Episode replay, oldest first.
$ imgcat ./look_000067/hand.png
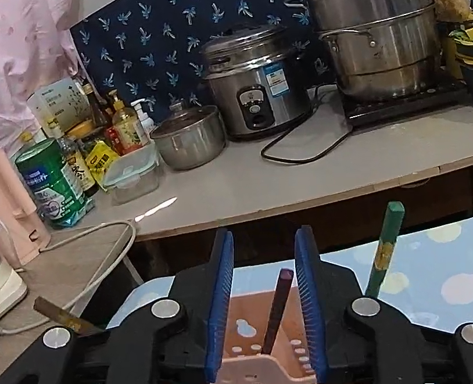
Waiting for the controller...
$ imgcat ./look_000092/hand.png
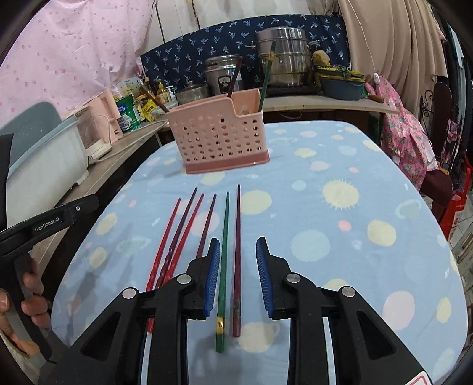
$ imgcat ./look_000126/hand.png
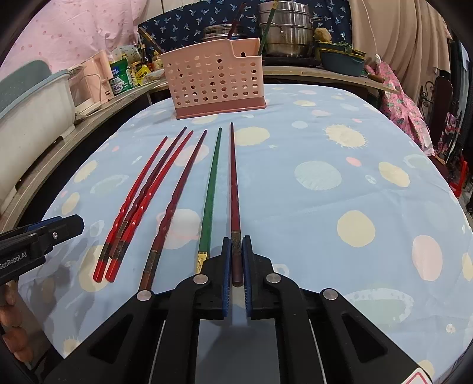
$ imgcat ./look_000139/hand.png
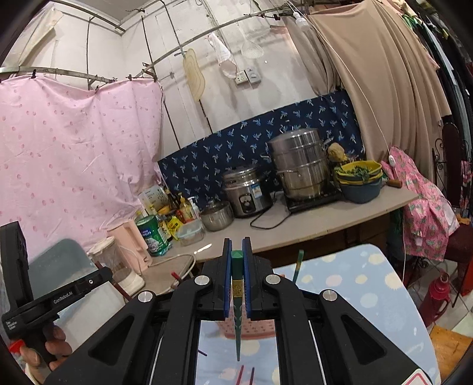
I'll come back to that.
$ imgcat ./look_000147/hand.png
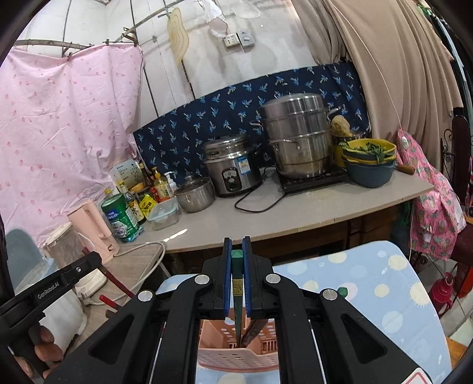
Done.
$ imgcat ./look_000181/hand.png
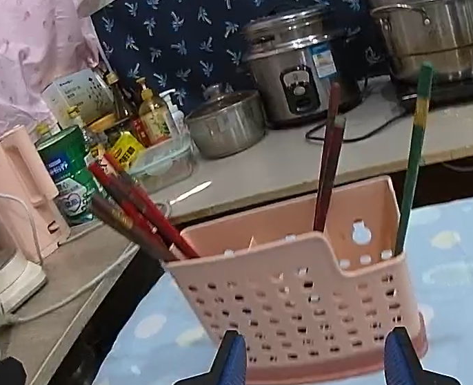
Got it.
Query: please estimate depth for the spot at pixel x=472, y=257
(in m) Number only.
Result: 0.398
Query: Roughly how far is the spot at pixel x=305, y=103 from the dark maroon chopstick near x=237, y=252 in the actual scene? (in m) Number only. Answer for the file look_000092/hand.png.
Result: 0.648
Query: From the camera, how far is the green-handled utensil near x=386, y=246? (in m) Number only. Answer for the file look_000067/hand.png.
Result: 0.162
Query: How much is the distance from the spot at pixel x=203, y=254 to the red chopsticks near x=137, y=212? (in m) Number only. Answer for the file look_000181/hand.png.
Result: 0.088
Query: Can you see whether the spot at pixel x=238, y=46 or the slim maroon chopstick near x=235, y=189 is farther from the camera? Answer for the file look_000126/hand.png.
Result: spot at pixel x=238, y=46
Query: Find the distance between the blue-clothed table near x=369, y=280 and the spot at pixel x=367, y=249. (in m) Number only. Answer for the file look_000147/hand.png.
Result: 0.101
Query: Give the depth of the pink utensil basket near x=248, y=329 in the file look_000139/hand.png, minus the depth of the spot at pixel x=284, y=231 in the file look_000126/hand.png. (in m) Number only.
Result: 0.205
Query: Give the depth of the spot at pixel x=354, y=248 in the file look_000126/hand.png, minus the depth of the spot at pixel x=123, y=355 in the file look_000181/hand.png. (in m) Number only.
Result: -0.386
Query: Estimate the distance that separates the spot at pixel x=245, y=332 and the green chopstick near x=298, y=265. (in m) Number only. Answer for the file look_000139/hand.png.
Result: 0.232
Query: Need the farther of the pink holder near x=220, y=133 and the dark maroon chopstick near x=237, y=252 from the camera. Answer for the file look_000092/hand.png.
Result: pink holder
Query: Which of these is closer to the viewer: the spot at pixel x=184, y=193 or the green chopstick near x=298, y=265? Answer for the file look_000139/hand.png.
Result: green chopstick near x=298, y=265
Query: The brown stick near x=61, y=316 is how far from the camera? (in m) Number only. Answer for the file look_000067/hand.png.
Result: 0.237
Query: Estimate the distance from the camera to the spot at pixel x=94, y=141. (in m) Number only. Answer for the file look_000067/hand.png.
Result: 0.998
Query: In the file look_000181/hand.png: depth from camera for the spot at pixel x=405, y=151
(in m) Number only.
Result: 0.642
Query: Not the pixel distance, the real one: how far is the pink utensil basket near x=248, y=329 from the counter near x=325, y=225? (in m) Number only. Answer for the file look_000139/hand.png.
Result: 0.493
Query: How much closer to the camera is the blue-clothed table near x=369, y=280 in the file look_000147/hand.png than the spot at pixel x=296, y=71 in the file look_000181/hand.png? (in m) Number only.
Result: 0.620
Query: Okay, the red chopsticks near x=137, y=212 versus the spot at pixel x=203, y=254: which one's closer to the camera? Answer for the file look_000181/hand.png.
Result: red chopsticks near x=137, y=212
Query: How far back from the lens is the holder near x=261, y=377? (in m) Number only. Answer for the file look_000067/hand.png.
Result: 0.236
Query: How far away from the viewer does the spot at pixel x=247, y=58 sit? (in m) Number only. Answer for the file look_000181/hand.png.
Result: 0.963
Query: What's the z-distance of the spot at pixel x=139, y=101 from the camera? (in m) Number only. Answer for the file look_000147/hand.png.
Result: 1.019
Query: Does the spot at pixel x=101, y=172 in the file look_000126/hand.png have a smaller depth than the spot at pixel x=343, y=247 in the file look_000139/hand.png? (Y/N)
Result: Y
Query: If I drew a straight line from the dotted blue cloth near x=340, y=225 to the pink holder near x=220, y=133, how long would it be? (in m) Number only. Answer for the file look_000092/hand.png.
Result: 0.258
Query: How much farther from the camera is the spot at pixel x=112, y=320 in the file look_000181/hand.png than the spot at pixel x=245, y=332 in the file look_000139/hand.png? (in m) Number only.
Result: 0.323
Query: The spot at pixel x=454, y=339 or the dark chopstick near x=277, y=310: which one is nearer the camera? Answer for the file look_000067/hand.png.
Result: spot at pixel x=454, y=339
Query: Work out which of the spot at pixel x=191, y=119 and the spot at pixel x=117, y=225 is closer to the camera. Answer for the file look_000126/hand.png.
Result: spot at pixel x=117, y=225
